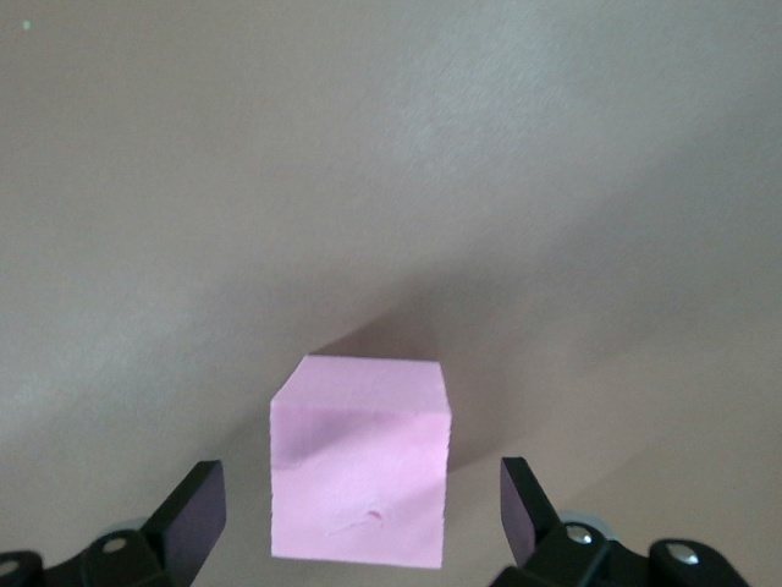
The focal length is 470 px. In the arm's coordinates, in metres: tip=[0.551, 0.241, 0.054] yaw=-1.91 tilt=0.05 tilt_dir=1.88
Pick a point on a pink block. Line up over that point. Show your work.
Pink block: pixel (359, 424)
Spot straight below the gripper: (363, 465)
Offset right in the picture: about -0.001 m
Offset up in the picture: about 0.015 m
Picture right, in the arm's axes = (cos(yaw), sin(yaw)) = (cos(-1.91), sin(-1.91)) = (-0.333, -0.943)
Picture up, in the arm's axes = (-sin(yaw), cos(yaw)) = (0.943, -0.333)
Move = offset right * picture right + offset up * picture up = -0.001 * (-0.333, -0.943) + 0.015 * (0.943, -0.333) = (0.014, -0.004) m
Goal = tip + move = (0.551, 0.241) + (0.014, -0.004) = (0.565, 0.237) m
Distance to move = sqrt(0.014^2 + (-0.004)^2) = 0.015 m
Lined up before moving (within 0.02 m)? 0.015 < 0.02, so yes
